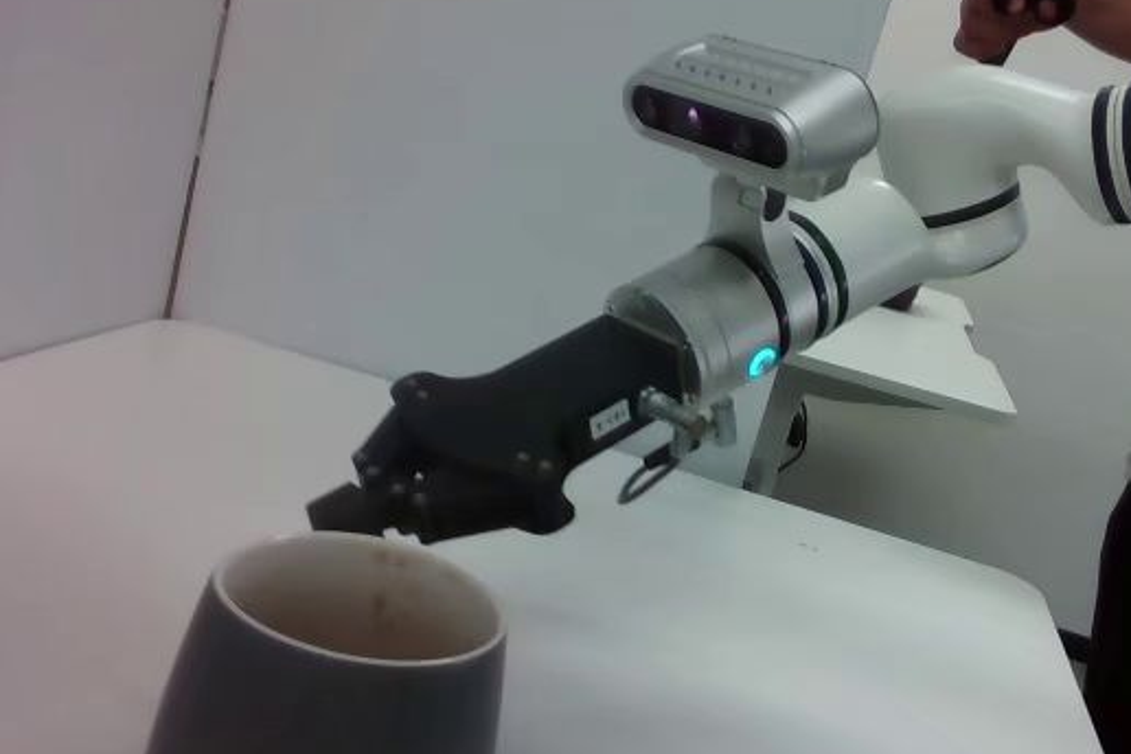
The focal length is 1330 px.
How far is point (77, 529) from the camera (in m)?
0.552
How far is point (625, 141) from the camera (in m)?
0.822
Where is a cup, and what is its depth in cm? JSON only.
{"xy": [323, 739], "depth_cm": 33.1}
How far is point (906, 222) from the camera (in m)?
0.550
